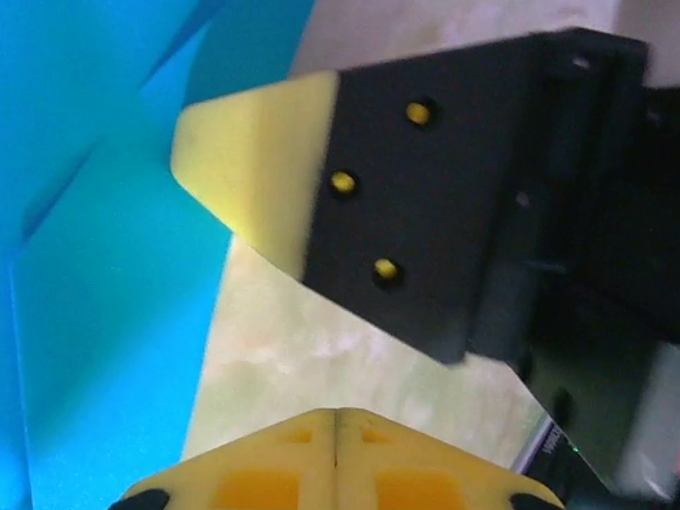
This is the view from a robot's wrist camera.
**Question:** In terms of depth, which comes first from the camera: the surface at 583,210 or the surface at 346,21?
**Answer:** The surface at 583,210.

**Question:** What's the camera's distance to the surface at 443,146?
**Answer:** Roughly 3.5 inches.

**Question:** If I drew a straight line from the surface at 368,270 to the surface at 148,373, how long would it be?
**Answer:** Roughly 2.2 inches.

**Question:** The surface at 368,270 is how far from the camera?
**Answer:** Roughly 3.7 inches.

